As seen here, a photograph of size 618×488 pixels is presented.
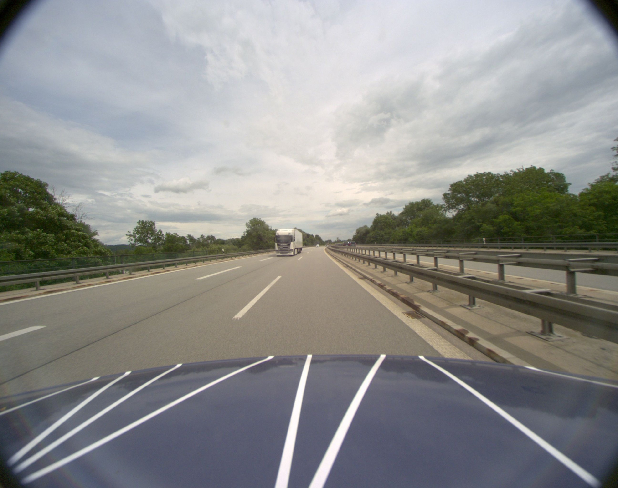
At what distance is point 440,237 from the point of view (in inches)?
2247

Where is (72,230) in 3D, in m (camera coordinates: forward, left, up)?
(21.06, 23.07, 1.56)

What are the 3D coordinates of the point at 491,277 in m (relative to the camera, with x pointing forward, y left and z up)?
(6.73, -5.61, -0.96)

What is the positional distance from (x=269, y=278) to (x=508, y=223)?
129ft

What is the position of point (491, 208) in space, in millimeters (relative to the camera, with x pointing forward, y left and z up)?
(36922, -30821, 6502)

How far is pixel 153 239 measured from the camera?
58.1 meters

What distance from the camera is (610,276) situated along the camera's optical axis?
3.27 metres

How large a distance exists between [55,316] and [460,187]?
63.7m

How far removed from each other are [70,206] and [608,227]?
220ft

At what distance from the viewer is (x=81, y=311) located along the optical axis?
230 inches

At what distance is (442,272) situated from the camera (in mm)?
7437

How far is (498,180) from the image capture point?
49.0 meters

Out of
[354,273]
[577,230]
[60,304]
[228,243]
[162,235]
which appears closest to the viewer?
[60,304]

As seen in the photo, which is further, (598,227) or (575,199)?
(575,199)

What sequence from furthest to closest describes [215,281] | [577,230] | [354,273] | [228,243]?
1. [228,243]
2. [577,230]
3. [354,273]
4. [215,281]

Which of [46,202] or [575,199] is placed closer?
[46,202]

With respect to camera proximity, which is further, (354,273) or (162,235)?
(162,235)

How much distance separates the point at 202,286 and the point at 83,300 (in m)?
3.53

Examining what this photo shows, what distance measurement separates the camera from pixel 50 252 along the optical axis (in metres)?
18.0

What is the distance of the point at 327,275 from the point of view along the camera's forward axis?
37.1 feet

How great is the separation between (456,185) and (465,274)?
59.3 m

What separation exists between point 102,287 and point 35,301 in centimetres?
245

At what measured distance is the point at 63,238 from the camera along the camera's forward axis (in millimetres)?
19518
